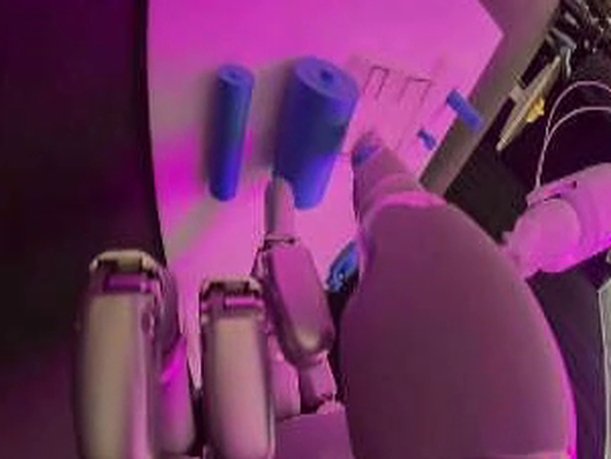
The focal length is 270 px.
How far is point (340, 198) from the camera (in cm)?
25.9
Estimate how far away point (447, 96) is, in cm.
26.8
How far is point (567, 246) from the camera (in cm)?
31.6
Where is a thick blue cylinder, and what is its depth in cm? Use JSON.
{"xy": [319, 100], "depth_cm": 11.0}
